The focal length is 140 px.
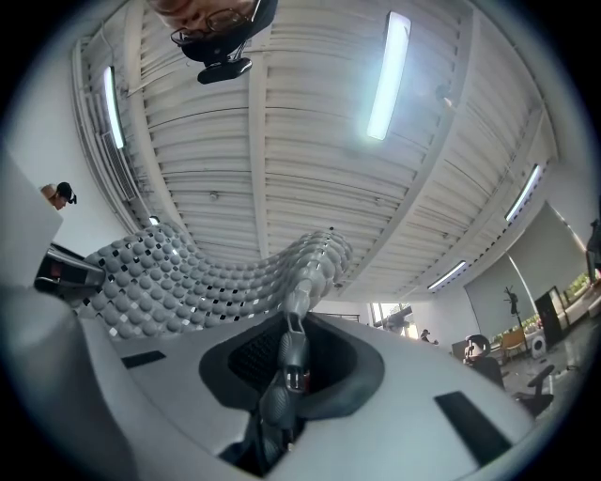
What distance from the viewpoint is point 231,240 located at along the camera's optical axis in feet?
8.222

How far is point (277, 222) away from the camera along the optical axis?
83.47 inches

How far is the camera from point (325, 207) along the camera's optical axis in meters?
1.861

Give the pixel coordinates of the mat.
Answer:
(188, 283)

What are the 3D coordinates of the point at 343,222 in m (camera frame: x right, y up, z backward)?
(0.655, 0.317, -2.018)

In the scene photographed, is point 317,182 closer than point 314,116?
No

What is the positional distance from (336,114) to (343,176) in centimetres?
67.0

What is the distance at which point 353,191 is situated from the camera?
165.0cm

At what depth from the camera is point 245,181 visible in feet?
5.472

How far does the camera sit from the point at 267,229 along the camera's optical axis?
2.215 meters

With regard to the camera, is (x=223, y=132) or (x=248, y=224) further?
(x=248, y=224)

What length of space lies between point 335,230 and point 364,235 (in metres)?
0.497

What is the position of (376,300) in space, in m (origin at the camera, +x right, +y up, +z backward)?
(2.203, -1.602, -3.597)

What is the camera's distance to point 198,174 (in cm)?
157.8

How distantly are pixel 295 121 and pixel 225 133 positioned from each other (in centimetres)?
77.3

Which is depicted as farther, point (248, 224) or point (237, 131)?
point (248, 224)

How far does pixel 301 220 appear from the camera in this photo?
2.058m

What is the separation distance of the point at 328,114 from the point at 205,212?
7.226ft
